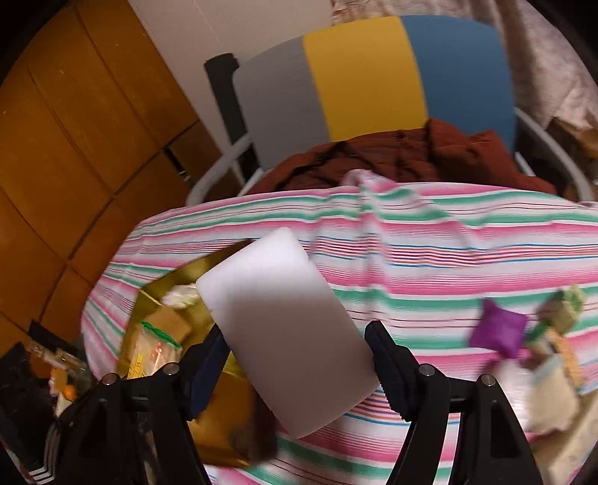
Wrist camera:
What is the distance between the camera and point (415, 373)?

about 6.9 centimetres

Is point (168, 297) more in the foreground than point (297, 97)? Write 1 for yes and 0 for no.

1

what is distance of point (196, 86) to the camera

about 99.8 centimetres

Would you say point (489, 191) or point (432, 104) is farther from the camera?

point (432, 104)

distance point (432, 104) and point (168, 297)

about 90.7 centimetres

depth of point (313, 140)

about 82.9 centimetres

